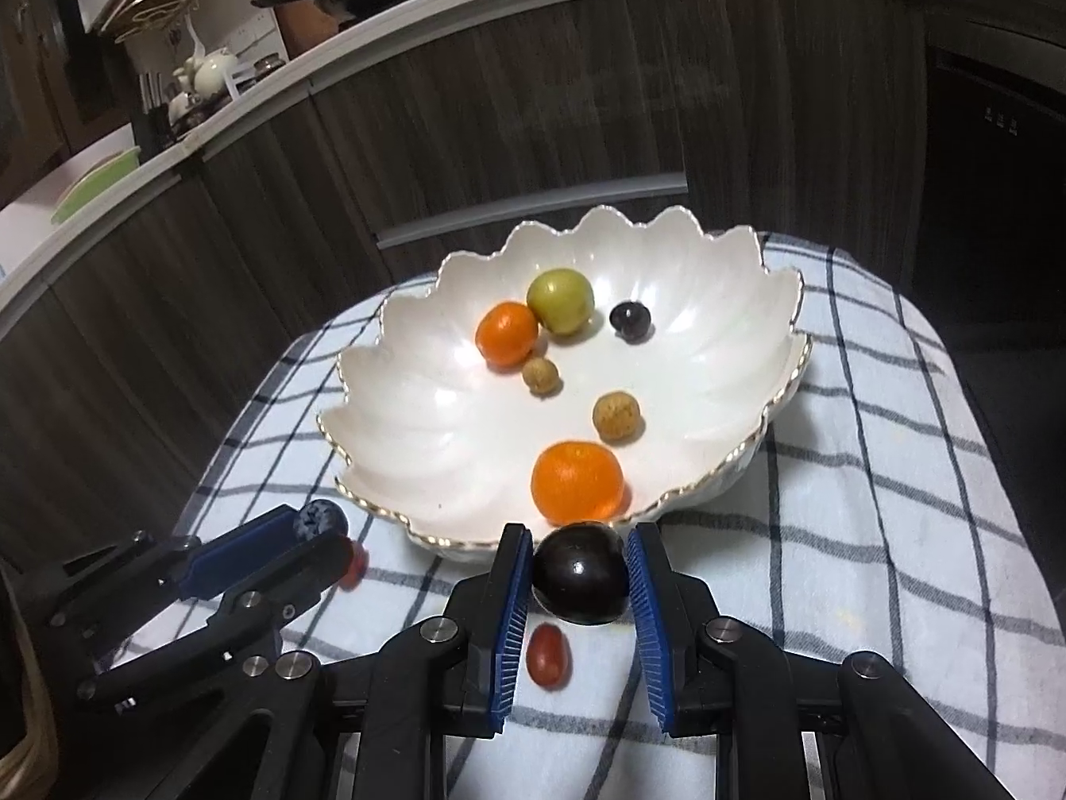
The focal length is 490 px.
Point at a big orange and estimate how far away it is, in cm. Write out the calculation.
Pixel: (578, 483)
Endpoints: (530, 486), (623, 476)
Apparent span = sqrt((623 - 530)^2 + (486 - 476)^2) = 94 px
Physical span ≈ 4.3 cm
Distance from the camera = focal length * physical span / apparent span = 490 * 4.3 / 94 = 22.4 cm
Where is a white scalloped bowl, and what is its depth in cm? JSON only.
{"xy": [437, 436], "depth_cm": 30.6}
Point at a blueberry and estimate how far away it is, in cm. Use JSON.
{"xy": [631, 318], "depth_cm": 31.8}
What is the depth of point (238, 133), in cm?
66.9
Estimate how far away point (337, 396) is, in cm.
37.9
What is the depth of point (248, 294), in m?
0.916
